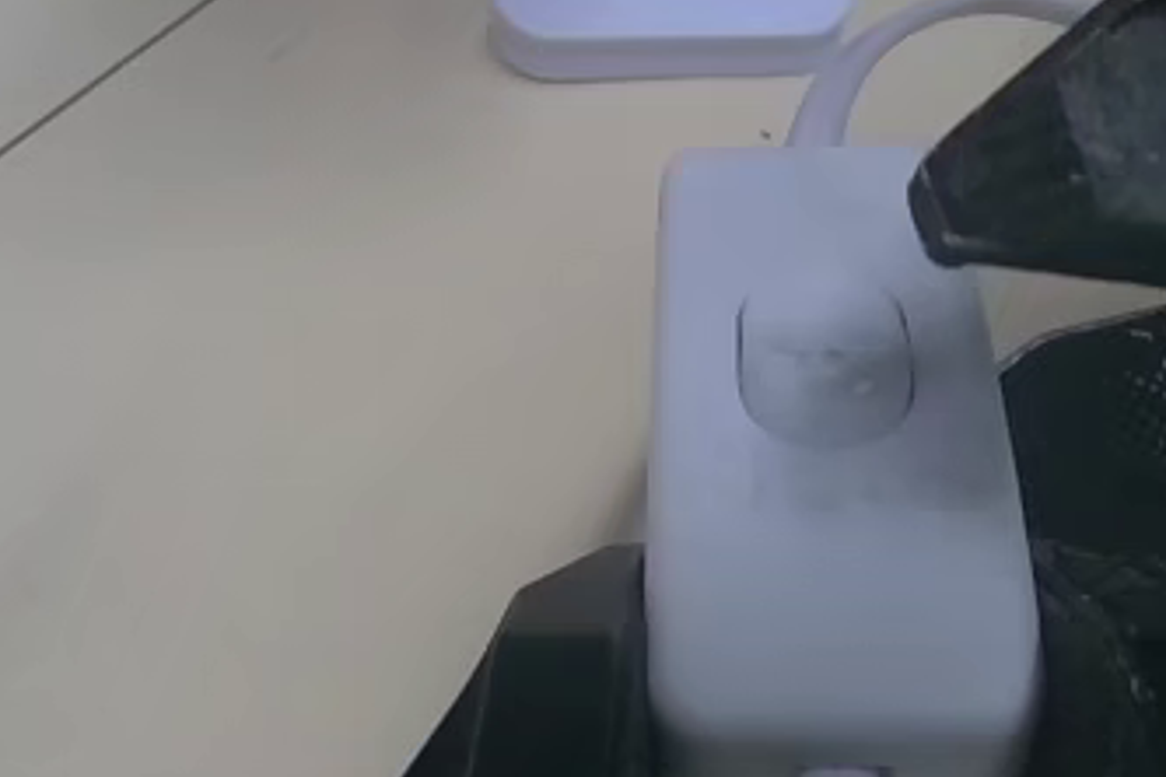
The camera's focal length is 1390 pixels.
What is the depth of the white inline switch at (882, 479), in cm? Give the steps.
True size ≈ 2.3 cm
Endpoints: (653, 479), (1013, 479)
Size in pixels = 1013 - 653 = 360 px
Distance = focal length * true size / size in pixels = 1390 * 2.3 / 360 = 8.9 cm
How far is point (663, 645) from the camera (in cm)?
8.2
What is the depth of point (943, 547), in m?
0.084
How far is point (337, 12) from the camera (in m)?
0.287
